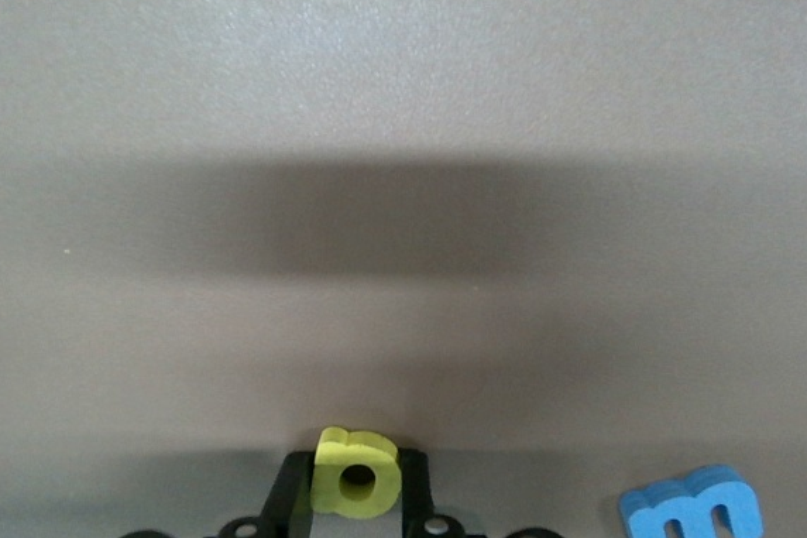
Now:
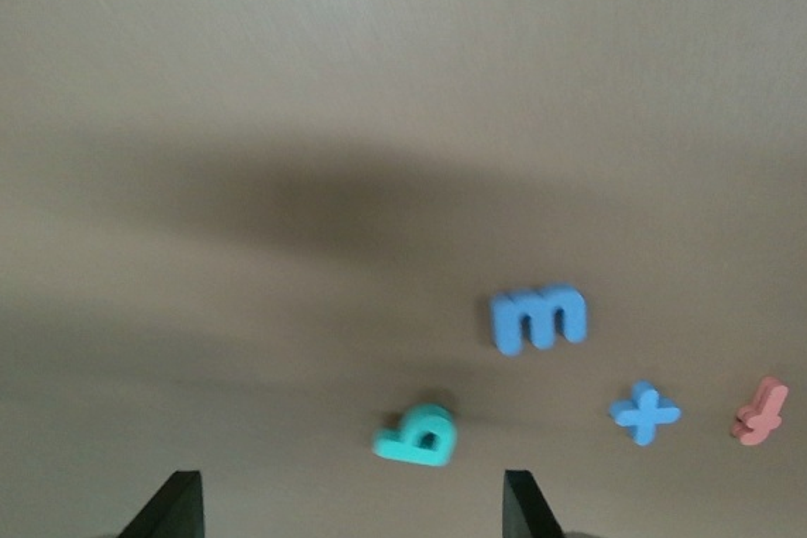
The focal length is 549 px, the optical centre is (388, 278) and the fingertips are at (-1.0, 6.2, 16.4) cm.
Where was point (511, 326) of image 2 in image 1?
[654, 537]
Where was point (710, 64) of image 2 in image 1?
out of view
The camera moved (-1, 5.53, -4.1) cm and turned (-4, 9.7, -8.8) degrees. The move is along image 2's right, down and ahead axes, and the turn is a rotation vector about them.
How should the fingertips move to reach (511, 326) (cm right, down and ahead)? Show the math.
In image 1: (654, 537)
Lens distortion: small
With the camera's turn undone = (654, 537) rotated by (4, -9.7, 8.8) degrees = (506, 506)
Disparity in y = 506 - 326 = 180 px
Pixels from centre = 506 - 278 = 228 px
Depth = (focal length · move down - pixels from centre · move ahead) / disparity = (549 · 5.53 - 228 · (-4.1)) / 180 = (3035.97 - (-934.8)) / 180 = 3970.77 / 180 = 22.1 cm
Right of the camera = (x - centre x) · depth / focal length = (511 - 388) · 22.1 / 549 = 5.0 cm
Down from the camera = (y - centre y) · depth / focal length = (326 - 278) · 22.1 / 549 = 1.9 cm
From the fingertips = (right, down, depth) - fingertips = (5.0, 1.9, 22.1) - (-1.0, 6.2, 16.4) = (6.0, -4.3, 5.7) cm
Would closing now pinch that exact spot? no
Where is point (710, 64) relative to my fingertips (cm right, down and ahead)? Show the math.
In image 1: out of view, so can't triangulate
Depth ≈ 19.4 cm
Right of the camera ≈ 11.5 cm
Down from the camera ≈ -7.7 cm
From the fingertips = (right, down, depth) - fingertips = (11.5, -7.7, 19.4) - (-1.0, 6.2, 16.4) = (12.5, -13.9, 3.0) cm
Would closing now pinch that exact spot? no
